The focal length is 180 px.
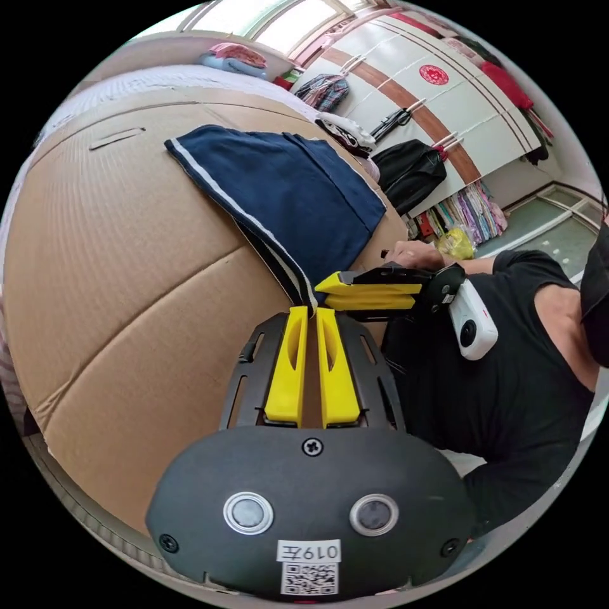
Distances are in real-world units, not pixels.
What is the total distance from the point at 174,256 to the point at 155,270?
35 mm

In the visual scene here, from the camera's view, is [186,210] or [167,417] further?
[186,210]

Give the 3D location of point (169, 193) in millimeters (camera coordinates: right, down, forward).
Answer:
(-247, -205, 218)

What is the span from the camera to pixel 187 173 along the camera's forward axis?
243 mm

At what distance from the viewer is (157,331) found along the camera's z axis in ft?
0.559

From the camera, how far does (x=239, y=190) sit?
28.6 centimetres

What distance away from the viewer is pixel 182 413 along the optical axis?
15.9 cm

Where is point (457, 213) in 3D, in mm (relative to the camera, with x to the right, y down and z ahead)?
(2519, -1610, 2128)

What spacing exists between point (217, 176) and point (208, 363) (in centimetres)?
33.4

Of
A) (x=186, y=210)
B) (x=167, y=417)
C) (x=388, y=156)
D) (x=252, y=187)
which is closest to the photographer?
(x=167, y=417)

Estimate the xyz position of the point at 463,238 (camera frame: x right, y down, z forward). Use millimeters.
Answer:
(2404, -1085, 2026)

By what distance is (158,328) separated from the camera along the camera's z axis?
0.172 metres

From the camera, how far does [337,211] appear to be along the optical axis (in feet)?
1.597

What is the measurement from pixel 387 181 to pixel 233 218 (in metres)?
3.057

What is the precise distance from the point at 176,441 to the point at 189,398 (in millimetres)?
60

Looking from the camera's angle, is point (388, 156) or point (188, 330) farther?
point (388, 156)

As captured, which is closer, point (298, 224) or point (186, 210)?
point (186, 210)

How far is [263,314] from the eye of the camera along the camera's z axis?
27.1 centimetres

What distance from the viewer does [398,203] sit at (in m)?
2.387

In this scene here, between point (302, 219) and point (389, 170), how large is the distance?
2948 millimetres

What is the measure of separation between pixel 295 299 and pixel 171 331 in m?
0.197

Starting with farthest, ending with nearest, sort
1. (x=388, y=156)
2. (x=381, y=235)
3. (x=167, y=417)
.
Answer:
(x=388, y=156) → (x=381, y=235) → (x=167, y=417)

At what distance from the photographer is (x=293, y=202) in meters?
0.374
